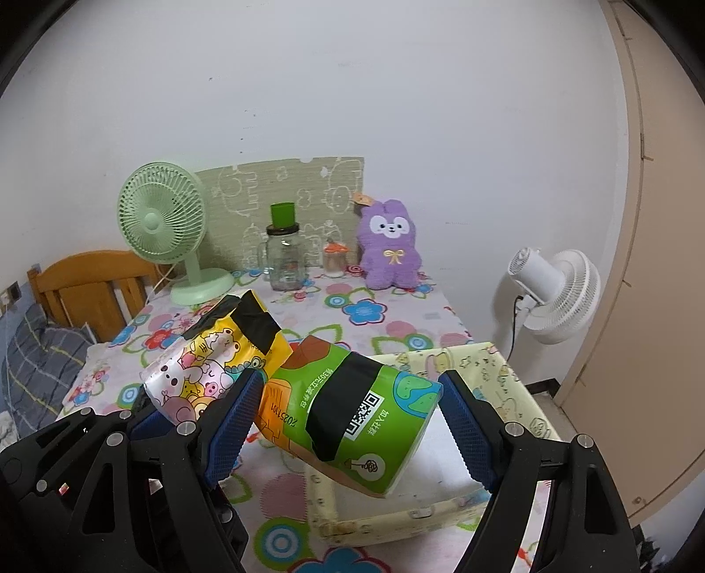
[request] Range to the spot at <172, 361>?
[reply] 0.095m.
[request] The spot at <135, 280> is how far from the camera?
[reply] 0.653m.
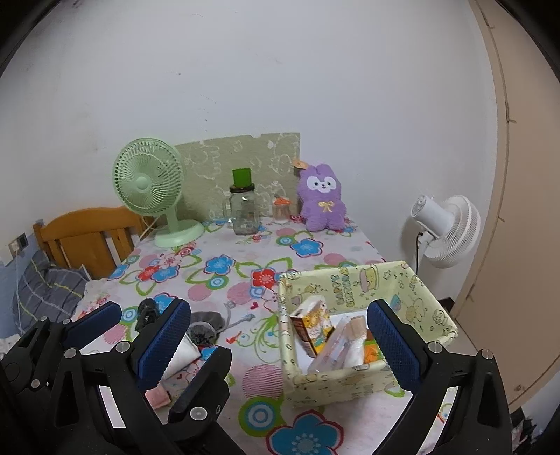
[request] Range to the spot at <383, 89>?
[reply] 0.555m.
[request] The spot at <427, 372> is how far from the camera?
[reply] 0.053m.
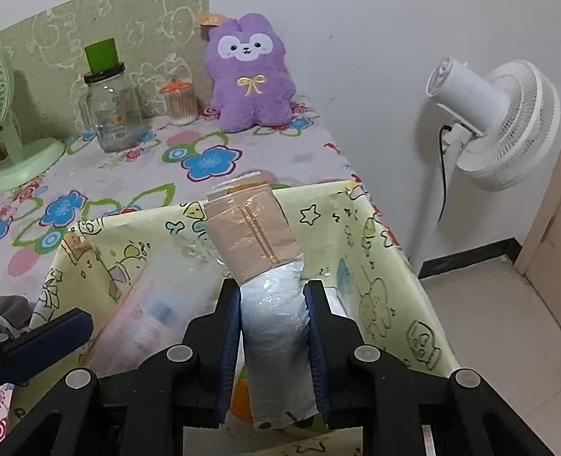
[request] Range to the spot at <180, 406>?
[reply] 0.067m.
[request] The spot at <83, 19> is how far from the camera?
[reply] 0.456m.
